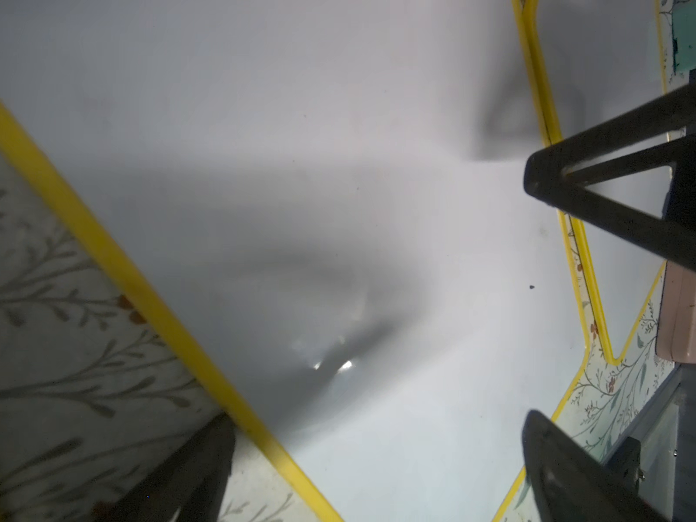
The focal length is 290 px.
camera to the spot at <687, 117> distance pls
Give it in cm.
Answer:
About 7.4 centimetres from the camera.
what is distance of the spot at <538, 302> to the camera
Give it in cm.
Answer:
It's roughly 18.6 centimetres from the lens.
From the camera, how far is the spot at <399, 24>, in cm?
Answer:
The camera is 11.5 centimetres from the spot at <399, 24>.
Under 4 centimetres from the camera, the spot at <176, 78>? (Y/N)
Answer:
N.
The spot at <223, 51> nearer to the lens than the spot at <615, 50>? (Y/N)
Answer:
Y.
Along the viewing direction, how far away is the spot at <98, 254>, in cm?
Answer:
I'd say 8.3 centimetres.
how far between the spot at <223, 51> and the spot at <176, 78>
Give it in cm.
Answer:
Estimated: 1.5 centimetres.
